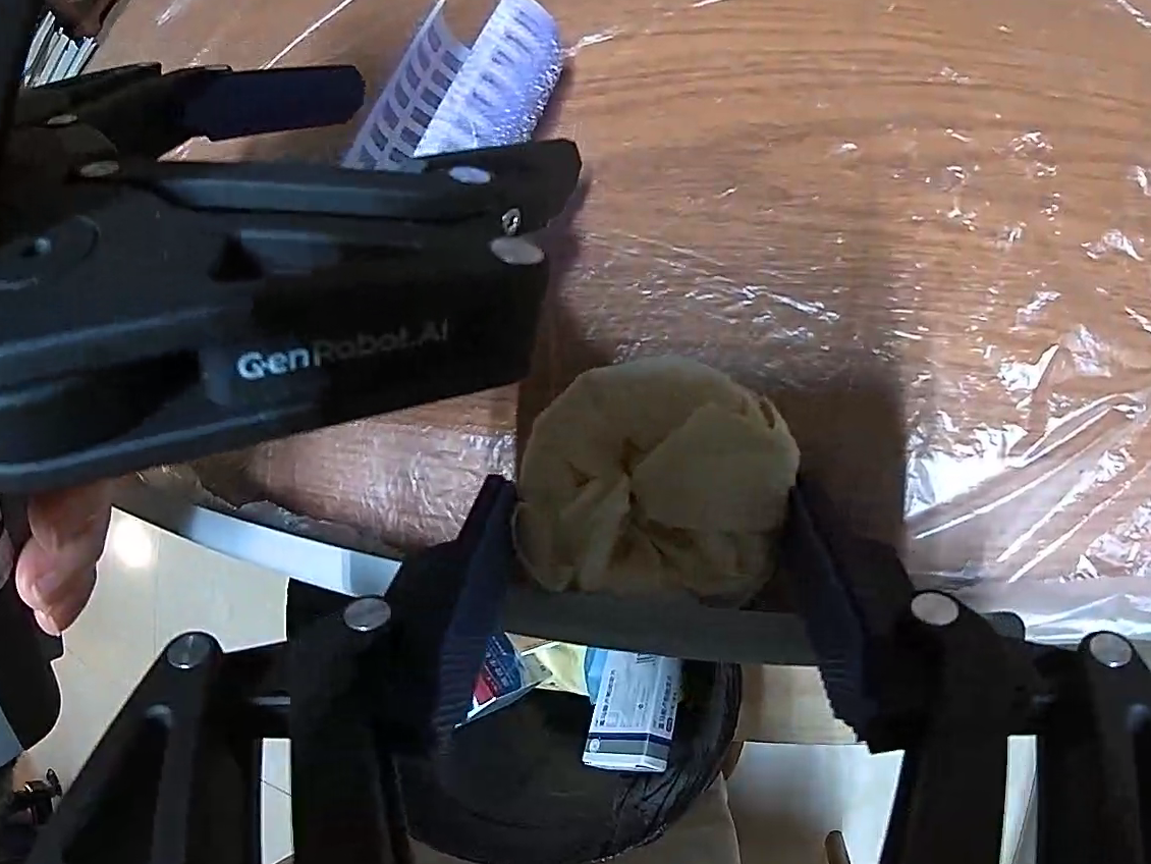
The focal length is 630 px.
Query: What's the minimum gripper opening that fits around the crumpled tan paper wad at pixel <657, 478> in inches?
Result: 1.9 inches.
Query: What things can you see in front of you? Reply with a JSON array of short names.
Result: ["crumpled tan wad", "wooden table with clear plastic cover", "purple mesh curved object", "black bin", "white and blue box", "black gripper labelled GenRobot.AI", "person's fingers"]
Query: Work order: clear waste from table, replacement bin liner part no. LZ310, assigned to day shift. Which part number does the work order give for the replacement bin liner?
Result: LZ310
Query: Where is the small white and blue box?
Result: The white and blue box is in the black bin below the table edge.
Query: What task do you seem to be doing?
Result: Throwing crumpled waste into a bin
